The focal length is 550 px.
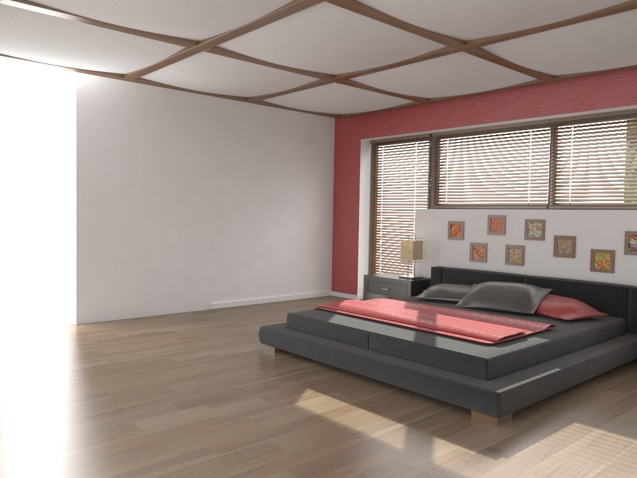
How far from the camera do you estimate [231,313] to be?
6.10 meters

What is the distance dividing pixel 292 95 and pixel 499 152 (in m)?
2.28

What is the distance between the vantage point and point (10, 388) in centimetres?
343

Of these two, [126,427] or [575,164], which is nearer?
[126,427]

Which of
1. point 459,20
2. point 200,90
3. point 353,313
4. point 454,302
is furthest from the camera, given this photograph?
point 200,90

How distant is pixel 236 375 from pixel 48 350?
1692 millimetres

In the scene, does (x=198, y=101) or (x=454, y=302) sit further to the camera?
(x=198, y=101)

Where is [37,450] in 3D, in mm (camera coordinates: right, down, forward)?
(-1302, 979, 2556)

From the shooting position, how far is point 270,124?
22.4ft

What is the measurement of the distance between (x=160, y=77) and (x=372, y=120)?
286 centimetres

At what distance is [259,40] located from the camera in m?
3.96

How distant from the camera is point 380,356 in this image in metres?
3.63

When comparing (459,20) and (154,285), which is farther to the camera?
(154,285)

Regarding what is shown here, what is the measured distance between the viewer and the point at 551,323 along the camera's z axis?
13.9 ft

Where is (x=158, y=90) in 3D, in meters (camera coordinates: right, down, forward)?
(-1.69, -1.57, 5.84)

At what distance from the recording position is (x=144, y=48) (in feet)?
13.8

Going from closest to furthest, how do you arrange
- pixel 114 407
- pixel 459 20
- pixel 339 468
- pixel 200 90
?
1. pixel 339 468
2. pixel 114 407
3. pixel 459 20
4. pixel 200 90

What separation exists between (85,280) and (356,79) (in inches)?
129

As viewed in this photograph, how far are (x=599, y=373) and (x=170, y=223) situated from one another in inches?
170

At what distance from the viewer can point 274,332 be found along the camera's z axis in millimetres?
4393

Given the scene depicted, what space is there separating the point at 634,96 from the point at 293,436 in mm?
4096

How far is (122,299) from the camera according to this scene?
5681mm

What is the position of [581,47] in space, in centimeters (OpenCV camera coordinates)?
(186, -135, 390)
